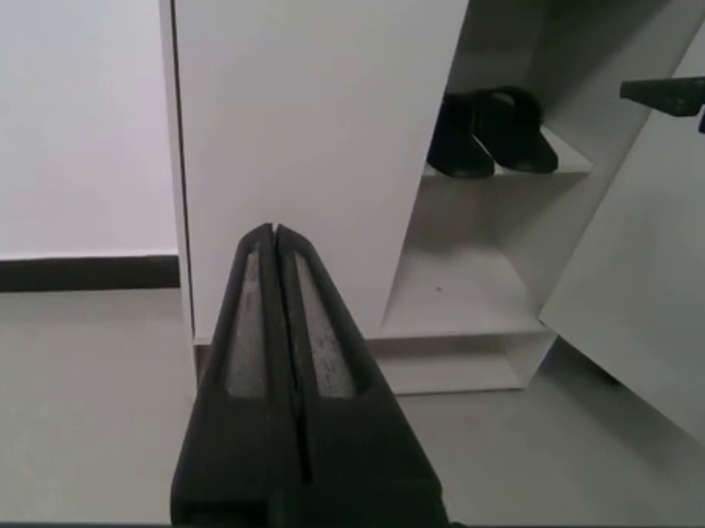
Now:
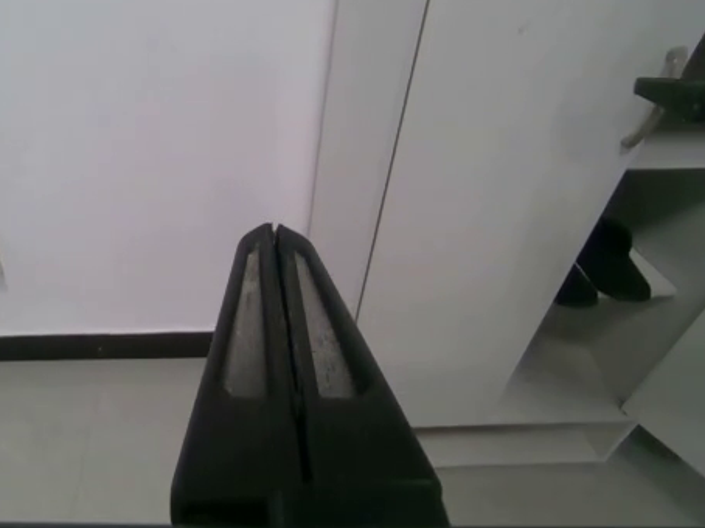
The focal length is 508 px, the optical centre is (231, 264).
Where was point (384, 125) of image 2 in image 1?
out of view
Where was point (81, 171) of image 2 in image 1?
out of view
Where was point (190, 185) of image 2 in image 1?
[28, 63]
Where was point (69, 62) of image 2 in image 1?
out of view
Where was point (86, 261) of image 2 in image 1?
out of view
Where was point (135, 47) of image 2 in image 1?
out of view
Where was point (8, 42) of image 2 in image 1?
out of view
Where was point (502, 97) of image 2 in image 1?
out of view
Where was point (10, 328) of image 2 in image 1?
out of view
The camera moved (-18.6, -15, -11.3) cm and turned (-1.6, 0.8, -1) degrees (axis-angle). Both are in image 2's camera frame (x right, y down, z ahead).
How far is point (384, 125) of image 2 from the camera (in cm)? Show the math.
Match in image 1: out of view, so can't triangulate
Depth by eye ≈ 41.2 cm
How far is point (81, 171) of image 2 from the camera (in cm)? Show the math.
Match in image 1: out of view, so can't triangulate
Depth by eye ≈ 67.8 cm
